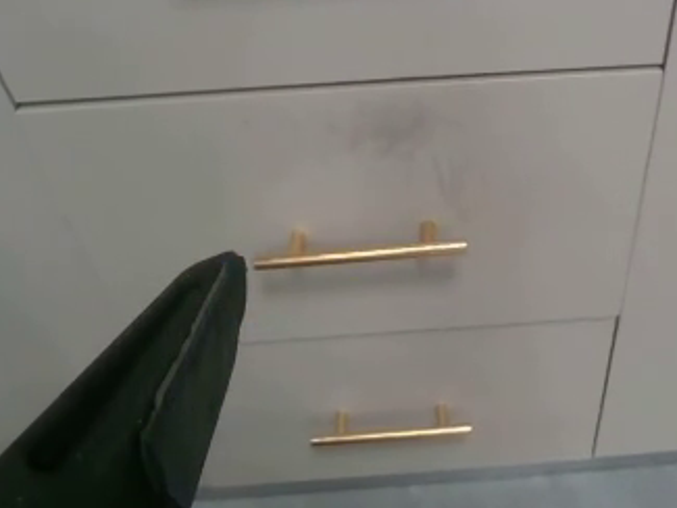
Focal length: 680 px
Checking: how far is point (361, 80) from point (603, 390)? In mm, please. 372 millimetres
Is point (263, 211) more in the foreground than point (215, 71)? No
Determine the distance from point (3, 205) to point (263, 211). In mm, please. 162 millimetres
Need depth of point (507, 246) from the camera. In mm, please. 476 millimetres
Estimate depth: point (361, 80). In mm, please. 395 millimetres
Check whether the distance from the camera to point (3, 205) is below 600 millimetres. Yes
How far does point (603, 390) lie from the point of view of this shot? In mm, please. 588 millimetres
How far does point (282, 413) lie from the point of view of this shot? In mm, please. 621 millimetres
